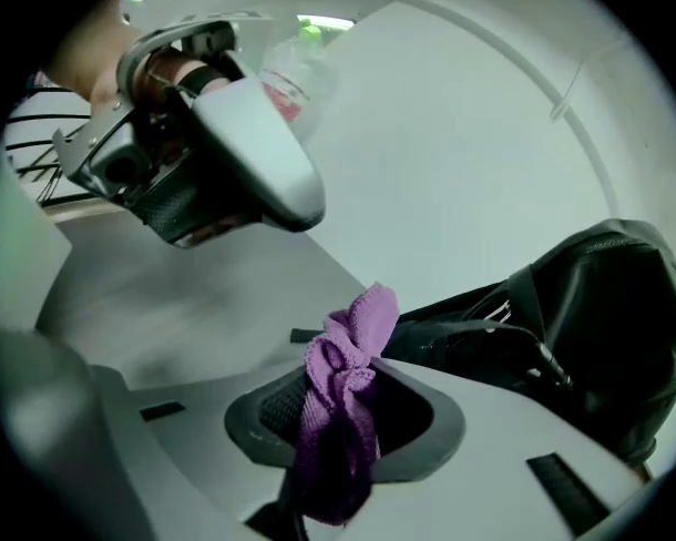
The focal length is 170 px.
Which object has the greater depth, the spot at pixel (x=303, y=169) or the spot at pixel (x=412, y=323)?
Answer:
The spot at pixel (x=412, y=323)
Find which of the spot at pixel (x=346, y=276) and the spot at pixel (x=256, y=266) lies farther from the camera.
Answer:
The spot at pixel (x=346, y=276)
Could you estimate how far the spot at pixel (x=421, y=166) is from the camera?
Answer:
~0.521 metres
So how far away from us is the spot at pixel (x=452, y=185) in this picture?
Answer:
~0.507 metres
